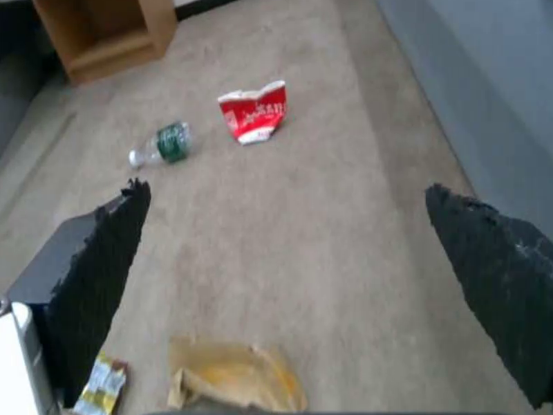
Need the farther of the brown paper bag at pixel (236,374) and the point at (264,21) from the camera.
The point at (264,21).

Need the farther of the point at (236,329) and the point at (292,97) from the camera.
The point at (292,97).

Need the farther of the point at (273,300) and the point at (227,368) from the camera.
The point at (273,300).

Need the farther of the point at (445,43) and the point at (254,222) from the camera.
The point at (254,222).

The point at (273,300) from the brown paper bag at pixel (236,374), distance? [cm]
About 12.4 centimeters.

